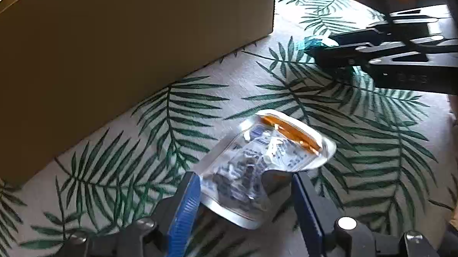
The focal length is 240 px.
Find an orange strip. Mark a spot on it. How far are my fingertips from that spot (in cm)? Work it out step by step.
Where the fingertips would meet: at (246, 179), depth ≈ 13.1 cm
Orange strip: at (291, 133), depth ≈ 14.1 cm
Forward = object depth - fingertip depth = 14.1 - 13.1 = 1.0 cm
Right of the fingertips ≈ 2.7 cm
Down from the fingertips ≈ -2.5 cm
Total distance = √(forward² + right² + down²) = √(1.0² + 2.7² + (-2.5)²) = 3.8 cm
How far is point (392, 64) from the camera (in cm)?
12.2
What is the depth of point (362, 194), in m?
0.13
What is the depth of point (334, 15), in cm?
28.3
